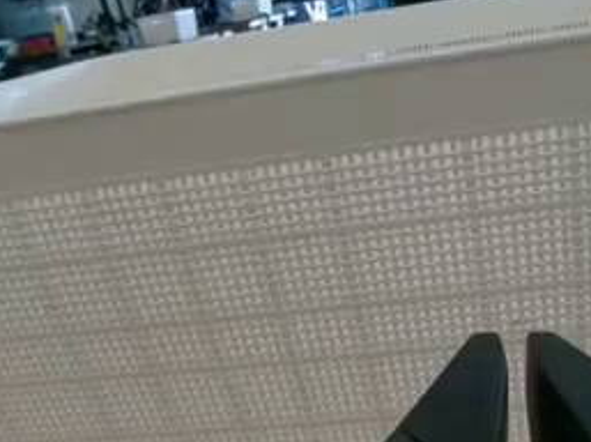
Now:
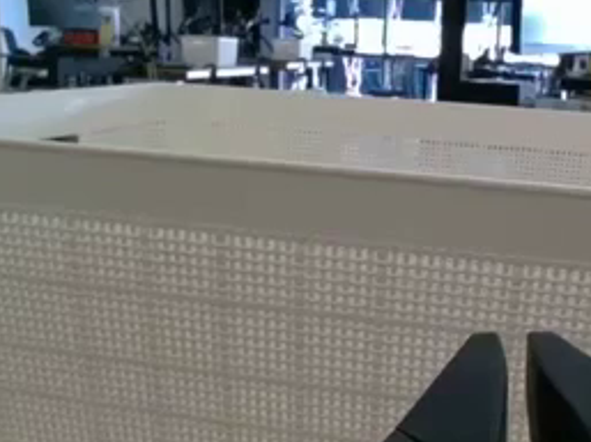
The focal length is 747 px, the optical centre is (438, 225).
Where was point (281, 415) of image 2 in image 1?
[271, 348]
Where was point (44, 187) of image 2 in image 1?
out of view
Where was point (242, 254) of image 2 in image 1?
[187, 195]
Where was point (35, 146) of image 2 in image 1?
out of view
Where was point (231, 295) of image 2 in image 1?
[188, 240]
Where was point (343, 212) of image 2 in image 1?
[275, 128]
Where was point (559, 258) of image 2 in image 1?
[506, 124]
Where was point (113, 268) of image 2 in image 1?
[65, 240]
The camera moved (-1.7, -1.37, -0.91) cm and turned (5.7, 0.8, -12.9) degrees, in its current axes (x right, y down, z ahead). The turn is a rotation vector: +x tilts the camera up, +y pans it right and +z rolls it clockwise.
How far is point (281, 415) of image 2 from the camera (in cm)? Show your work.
Same point in image 1: (271, 348)
Lens distortion: small
With the camera's turn undone = (271, 348) rotated by (-5.7, -0.8, 12.9) degrees = (225, 383)
Parallax in x = 225 − 281 = -56 px
Pixels from centre = 225 − 438 = -213 px
Depth = (focal length × move right − pixels from centre × move ahead) / parallax = (747 × (-1.7) − (-213) × (-0.91)) / (-56) = (-1269.9 − 193.83) / (-56) = -1463.73 / (-56) = 26.1 cm
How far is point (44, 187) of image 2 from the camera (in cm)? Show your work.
Same point in image 1: out of view, so can't triangulate
Depth ≈ 24.6 cm
